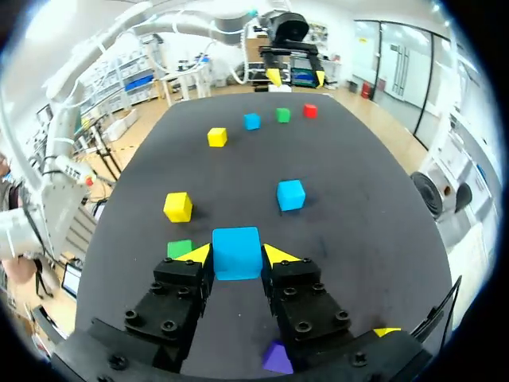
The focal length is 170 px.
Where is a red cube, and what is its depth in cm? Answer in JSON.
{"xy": [310, 109], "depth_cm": 41.5}
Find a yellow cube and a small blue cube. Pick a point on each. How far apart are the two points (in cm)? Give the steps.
Yellow cube: pixel (177, 208), depth ~ 20.8 cm
Small blue cube: pixel (290, 190), depth ~ 21.7 cm
Difference in the image plane ~ 15.1 cm
Depth difference = 21.7 - 20.8 = 0.9 cm
Straight-line distance = sqrt(difference in the image plane**2 + depth difference**2) = sqrt(15.1**2 + 0.9**2) = 15.1 cm
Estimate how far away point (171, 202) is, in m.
0.216
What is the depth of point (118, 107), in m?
3.416
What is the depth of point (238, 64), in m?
3.233
